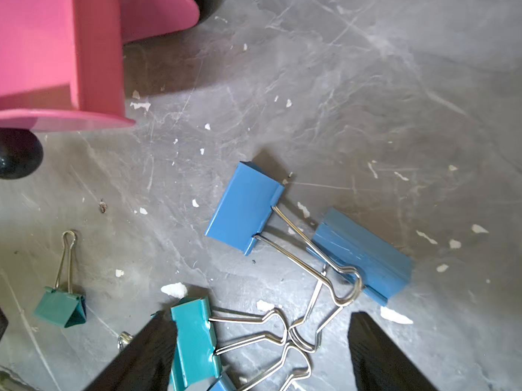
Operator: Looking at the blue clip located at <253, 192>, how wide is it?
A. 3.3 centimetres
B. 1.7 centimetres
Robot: A. 3.3 centimetres
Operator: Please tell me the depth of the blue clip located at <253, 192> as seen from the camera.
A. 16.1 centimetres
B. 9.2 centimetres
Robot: A. 16.1 centimetres
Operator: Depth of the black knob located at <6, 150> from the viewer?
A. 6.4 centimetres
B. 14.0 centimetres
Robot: B. 14.0 centimetres
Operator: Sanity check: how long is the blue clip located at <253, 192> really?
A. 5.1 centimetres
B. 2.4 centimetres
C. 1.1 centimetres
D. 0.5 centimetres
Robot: A. 5.1 centimetres
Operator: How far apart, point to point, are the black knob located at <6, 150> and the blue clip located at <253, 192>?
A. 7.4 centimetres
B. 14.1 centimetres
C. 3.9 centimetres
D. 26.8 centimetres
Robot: B. 14.1 centimetres
